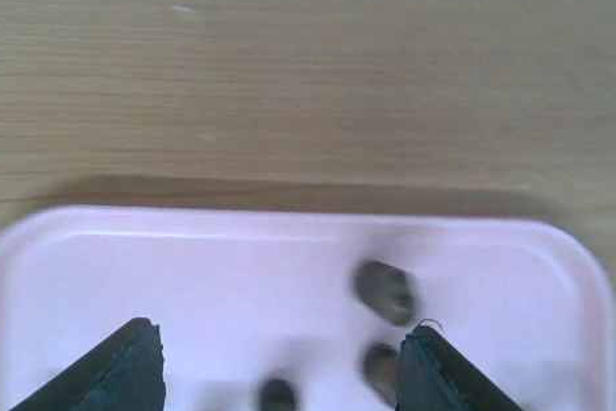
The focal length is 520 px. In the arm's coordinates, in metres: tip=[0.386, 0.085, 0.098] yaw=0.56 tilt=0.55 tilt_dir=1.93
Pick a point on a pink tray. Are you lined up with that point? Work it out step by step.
Pink tray: pixel (248, 290)
Spot straight below the gripper: (257, 289)
Error right in the image ≈ -0.004 m
Error up in the image ≈ 0.000 m
Image right, in the arm's axes = (cos(yaw), sin(yaw)) = (cos(0.56), sin(0.56)) = (0.847, 0.531)
Image up, in the arm's axes = (-sin(yaw), cos(yaw)) = (-0.531, 0.847)
Move = error right × image right + error up × image up = -0.004 × (0.847, 0.531) + 0.000 × (-0.531, 0.847) = (-0.003, -0.002) m
Goal = tip + move = (0.386, 0.085) + (-0.003, -0.002) = (0.383, 0.083) m
Distance to move = √((-0.003)² + (-0.002)²) = 0.004 m
Lined up (within 0.02 m)? 0.004 < 0.02, so yes
